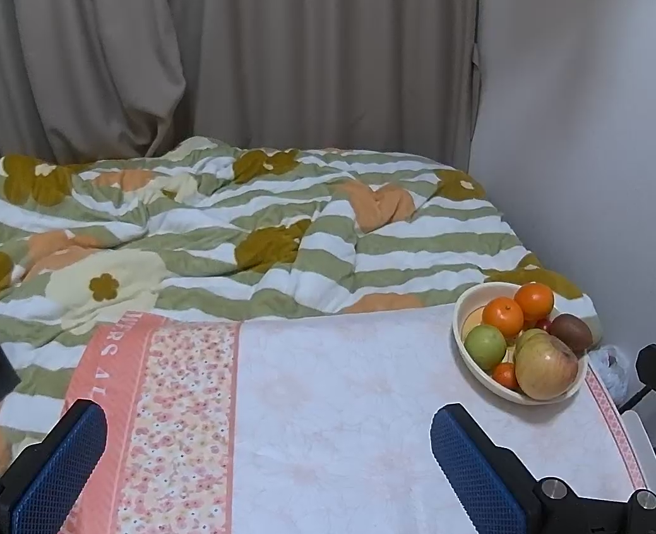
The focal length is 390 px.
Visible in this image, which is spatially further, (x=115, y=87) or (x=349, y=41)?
(x=349, y=41)

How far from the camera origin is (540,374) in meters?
0.344

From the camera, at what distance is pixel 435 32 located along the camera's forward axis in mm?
1270

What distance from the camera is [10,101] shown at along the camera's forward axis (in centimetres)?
101.2

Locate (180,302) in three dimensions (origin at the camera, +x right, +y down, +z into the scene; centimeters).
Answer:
(-29.9, 7.0, 74.7)

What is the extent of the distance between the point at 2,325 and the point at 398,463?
0.851 meters

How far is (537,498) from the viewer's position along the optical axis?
0.065 metres

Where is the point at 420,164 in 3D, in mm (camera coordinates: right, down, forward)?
(339, -367, 1342)

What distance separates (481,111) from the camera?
1345 mm

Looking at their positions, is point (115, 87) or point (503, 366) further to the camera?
point (115, 87)

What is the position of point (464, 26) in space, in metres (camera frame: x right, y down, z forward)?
(0.553, -0.915, 1.220)

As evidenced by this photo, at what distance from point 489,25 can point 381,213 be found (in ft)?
2.929

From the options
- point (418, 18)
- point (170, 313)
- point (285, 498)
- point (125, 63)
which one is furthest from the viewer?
point (418, 18)

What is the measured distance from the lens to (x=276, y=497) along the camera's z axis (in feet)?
1.011

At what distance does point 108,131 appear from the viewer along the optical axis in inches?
46.91

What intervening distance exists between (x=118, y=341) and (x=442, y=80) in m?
1.492

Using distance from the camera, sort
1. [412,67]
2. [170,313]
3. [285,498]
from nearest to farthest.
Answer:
1. [285,498]
2. [170,313]
3. [412,67]

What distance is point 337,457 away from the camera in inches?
13.63

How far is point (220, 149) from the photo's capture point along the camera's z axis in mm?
1294

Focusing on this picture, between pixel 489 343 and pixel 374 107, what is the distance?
1273 millimetres

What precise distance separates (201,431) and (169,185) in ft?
2.986

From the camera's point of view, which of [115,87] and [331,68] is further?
[331,68]

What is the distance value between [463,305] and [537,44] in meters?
1.005
